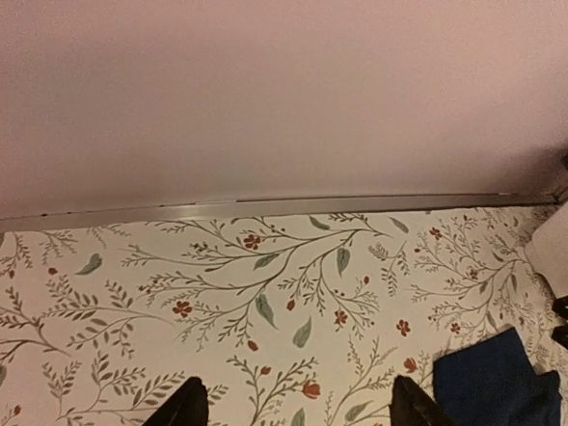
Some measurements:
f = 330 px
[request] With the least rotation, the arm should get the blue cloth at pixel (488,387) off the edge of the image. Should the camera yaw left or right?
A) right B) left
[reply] B
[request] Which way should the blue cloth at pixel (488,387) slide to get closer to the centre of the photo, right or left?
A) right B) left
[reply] B
